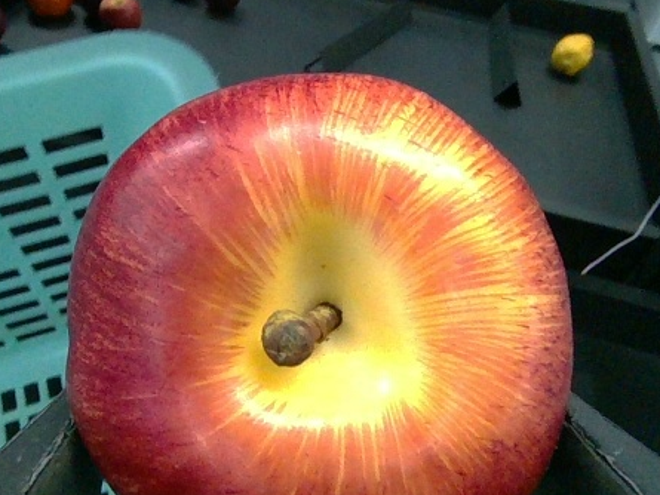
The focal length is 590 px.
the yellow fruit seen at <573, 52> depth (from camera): 1.07 meters.
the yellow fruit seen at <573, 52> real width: 0.07 meters.
